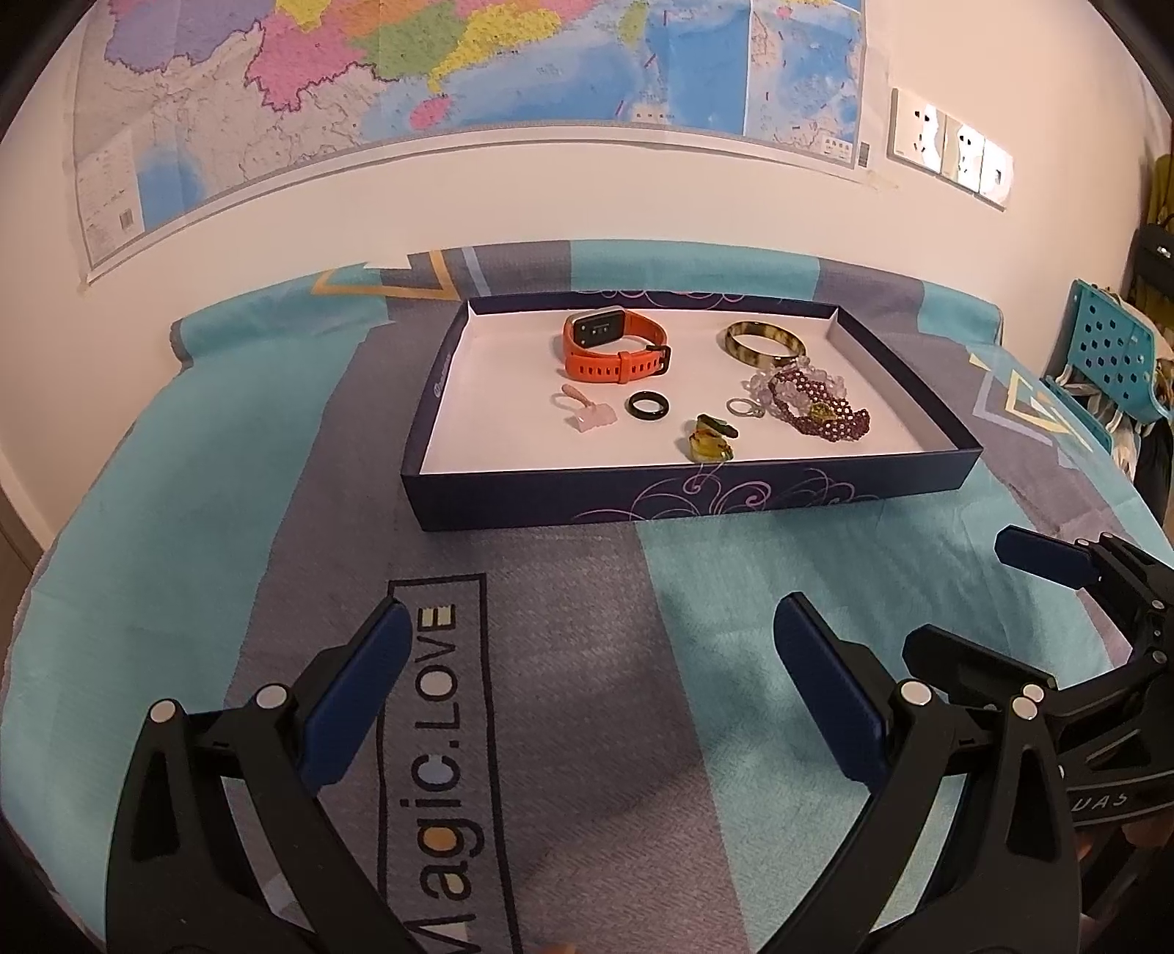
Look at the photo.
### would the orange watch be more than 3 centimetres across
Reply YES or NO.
YES.

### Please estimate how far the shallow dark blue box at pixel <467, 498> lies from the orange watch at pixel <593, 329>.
16.3 centimetres.

